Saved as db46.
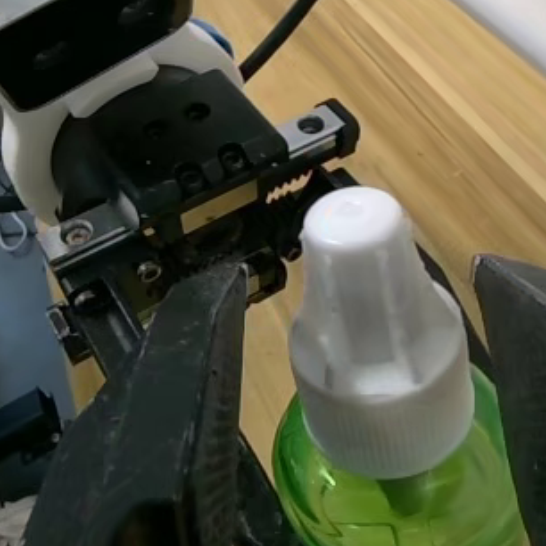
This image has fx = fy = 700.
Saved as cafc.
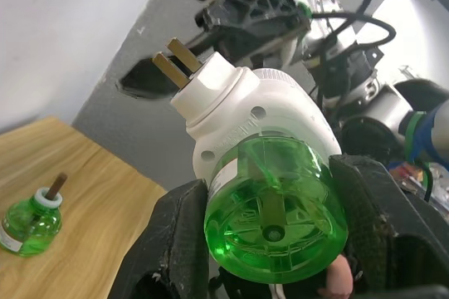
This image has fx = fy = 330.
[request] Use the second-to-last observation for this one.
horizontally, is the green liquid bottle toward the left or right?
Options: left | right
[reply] right
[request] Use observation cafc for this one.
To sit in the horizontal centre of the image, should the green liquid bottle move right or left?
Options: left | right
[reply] right
